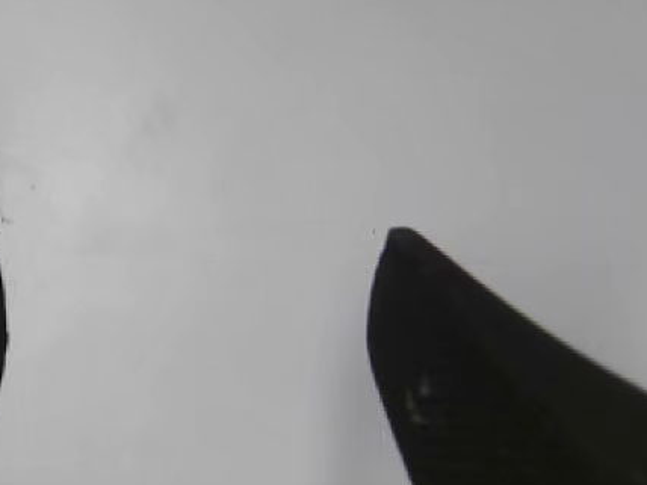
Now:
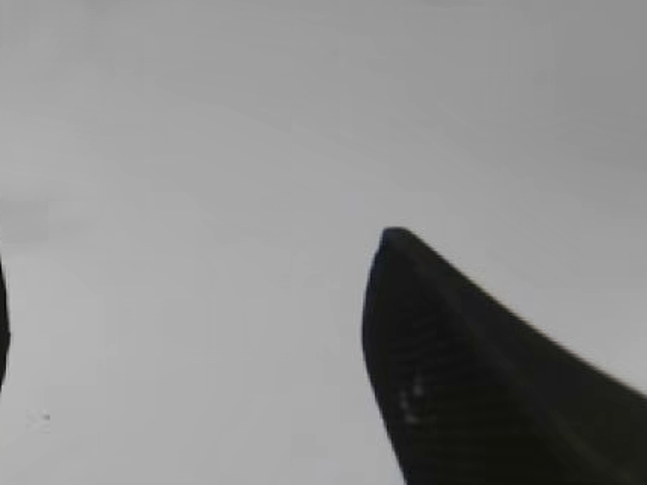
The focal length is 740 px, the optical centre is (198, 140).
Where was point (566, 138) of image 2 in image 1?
hidden
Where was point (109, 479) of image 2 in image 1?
out of view
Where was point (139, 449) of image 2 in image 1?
out of view
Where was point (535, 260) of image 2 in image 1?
out of view
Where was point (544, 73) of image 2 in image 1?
hidden
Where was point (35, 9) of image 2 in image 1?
[31, 271]
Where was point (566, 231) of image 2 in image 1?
out of view
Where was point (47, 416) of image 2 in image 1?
out of view
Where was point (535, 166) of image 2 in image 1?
out of view
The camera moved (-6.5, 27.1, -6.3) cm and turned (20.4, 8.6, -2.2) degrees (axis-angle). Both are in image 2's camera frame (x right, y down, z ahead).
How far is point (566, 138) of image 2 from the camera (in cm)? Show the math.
Match in image 1: hidden, so can't triangulate
Estimated depth: about 37.5 cm
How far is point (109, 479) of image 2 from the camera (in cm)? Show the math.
Match in image 1: out of view, so can't triangulate
Estimated depth: about 27.3 cm
